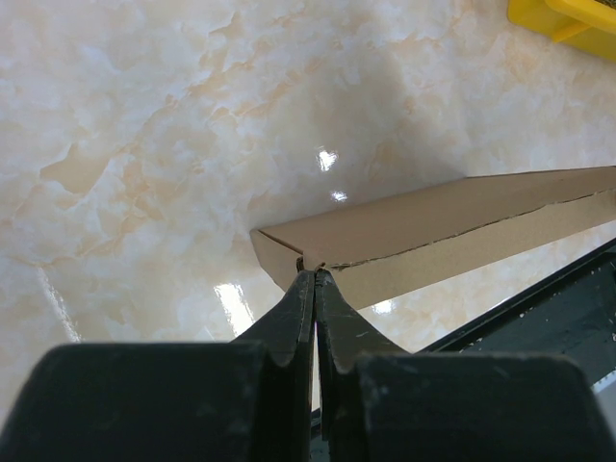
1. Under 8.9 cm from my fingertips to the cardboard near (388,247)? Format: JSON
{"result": true}
